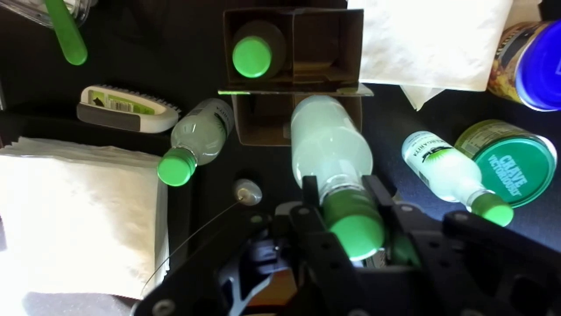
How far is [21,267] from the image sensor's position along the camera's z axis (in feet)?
1.214

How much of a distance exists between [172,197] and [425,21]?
0.357 meters

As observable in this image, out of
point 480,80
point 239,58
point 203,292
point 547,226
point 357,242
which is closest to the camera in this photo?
point 203,292

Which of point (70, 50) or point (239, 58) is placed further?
point (70, 50)

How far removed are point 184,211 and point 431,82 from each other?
0.340 m

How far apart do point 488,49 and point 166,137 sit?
37.2 cm

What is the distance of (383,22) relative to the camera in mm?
352

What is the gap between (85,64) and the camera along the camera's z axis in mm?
377

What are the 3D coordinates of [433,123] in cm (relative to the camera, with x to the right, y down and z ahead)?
(18.8, -4.6, 40.2)

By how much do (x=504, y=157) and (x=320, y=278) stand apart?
35.2cm

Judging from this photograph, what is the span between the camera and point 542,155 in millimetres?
343

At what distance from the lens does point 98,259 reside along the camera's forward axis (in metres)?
0.370

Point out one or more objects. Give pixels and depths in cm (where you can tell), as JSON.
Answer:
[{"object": "jars", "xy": [514, 166], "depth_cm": 35.1}, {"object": "pale green glass bottle", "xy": [326, 136]}, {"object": "brush", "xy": [127, 110], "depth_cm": 36.5}]

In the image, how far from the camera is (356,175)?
162 millimetres

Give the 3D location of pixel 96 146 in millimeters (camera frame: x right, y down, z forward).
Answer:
(-215, -16, 372)

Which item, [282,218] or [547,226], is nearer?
[282,218]

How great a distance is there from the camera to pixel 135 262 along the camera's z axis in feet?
1.213

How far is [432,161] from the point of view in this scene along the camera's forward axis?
0.334 meters
